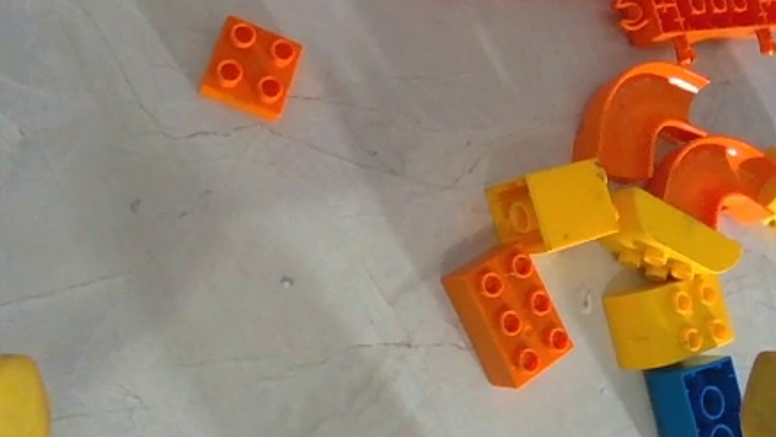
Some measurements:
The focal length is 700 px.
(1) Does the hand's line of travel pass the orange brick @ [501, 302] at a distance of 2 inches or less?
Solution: no
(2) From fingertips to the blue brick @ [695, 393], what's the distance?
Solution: The blue brick @ [695, 393] is 9.9 inches away.
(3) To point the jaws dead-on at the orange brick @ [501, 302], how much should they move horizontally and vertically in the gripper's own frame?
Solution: It's 1.7 inches right and 4.2 inches down in the gripper's frame.
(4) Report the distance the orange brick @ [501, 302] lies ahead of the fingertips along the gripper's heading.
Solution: Close to 5.7 inches.
